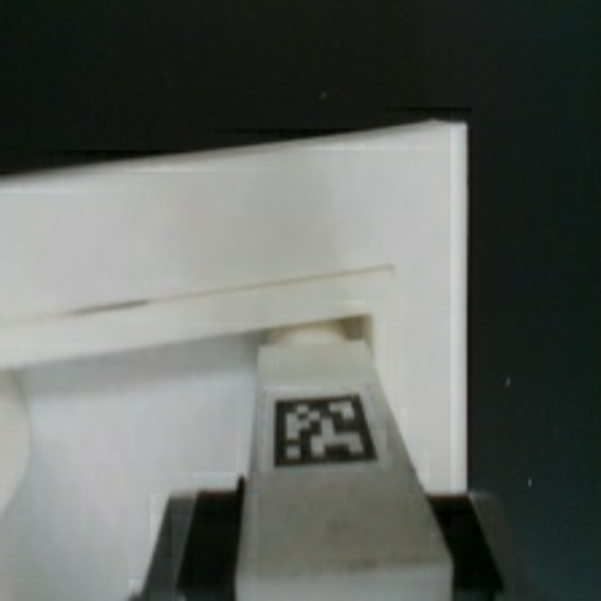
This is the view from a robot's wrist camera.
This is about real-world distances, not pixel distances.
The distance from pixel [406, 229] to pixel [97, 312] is 88 mm.
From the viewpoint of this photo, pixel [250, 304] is 121 mm away.
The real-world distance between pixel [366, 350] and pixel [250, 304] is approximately 34 mm.
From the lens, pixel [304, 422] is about 85 mm away.
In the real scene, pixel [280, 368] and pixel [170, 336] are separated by 39 mm, point to point.
